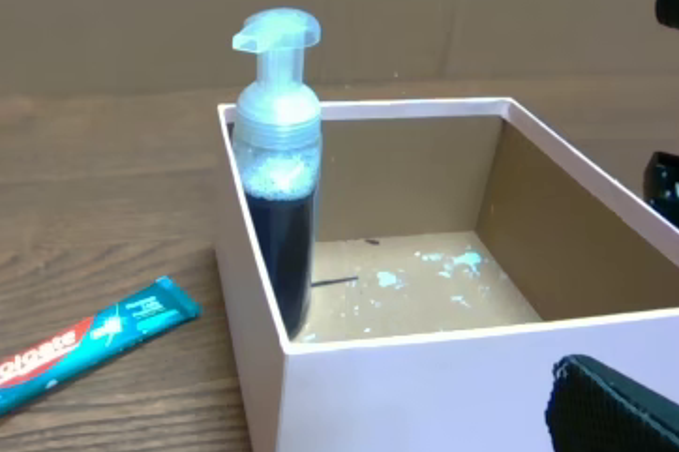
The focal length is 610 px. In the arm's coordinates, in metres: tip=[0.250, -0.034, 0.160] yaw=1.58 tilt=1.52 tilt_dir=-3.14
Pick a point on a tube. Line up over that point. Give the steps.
Tube: pixel (87, 351)
Where the gripper would land: below the picture
Error right in the picture ~ -0.074 m
Error up in the picture ~ 0.148 m
Picture right, in the arm's axes = (cos(yaw), sin(yaw)) = (cos(1.58), sin(1.58)) = (-0.009, 1.000)
Picture up, in the arm's axes = (-sin(yaw), cos(yaw)) = (-1.000, -0.009)
Move = error right * picture right + error up * picture up = -0.074 * (-0.009, 1.000) + 0.148 * (-1.000, -0.009) = (-0.147, -0.075) m
Goal = tip + move = (0.250, -0.034) + (-0.147, -0.075) = (0.103, -0.109) m
Distance to move = sqrt((-0.147)**2 + (-0.075)**2) = 0.165 m
Already lined up (within 0.02 m)? 0.165 >= 0.02, so no
